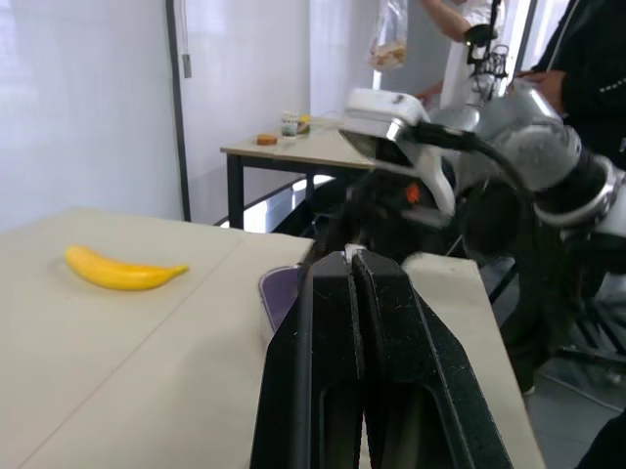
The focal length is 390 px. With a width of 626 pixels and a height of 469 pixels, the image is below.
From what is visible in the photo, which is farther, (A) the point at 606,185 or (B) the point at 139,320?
(B) the point at 139,320

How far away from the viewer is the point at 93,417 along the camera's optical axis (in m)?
0.33

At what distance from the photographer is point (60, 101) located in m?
0.85

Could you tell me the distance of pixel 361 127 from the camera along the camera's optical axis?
18.6cm

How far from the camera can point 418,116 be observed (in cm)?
18.3

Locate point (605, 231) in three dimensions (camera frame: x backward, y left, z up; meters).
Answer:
(-0.306, -0.234, 0.002)

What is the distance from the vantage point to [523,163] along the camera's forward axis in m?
0.26

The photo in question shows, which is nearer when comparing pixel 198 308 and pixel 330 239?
pixel 330 239

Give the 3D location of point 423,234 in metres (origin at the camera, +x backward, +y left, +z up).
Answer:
(-0.236, -0.066, 0.000)

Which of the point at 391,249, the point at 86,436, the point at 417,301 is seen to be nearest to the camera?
the point at 417,301

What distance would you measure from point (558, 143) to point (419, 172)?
0.12 m

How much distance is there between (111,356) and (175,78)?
1.04 m

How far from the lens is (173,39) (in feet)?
3.86

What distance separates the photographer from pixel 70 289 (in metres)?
0.50

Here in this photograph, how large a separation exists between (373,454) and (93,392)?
1.218 ft

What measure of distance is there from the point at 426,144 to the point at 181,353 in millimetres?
333

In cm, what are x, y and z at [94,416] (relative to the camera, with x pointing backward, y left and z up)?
(-32.6, 18.8, -15.6)

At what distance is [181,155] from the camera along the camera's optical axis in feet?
4.16

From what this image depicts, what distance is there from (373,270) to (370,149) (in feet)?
0.44

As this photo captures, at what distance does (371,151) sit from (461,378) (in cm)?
15.9

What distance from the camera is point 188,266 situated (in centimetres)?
57.3

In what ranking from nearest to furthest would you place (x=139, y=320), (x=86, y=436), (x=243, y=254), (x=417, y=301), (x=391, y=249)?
(x=417, y=301), (x=391, y=249), (x=86, y=436), (x=139, y=320), (x=243, y=254)

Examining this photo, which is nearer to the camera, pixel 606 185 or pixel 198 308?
pixel 606 185
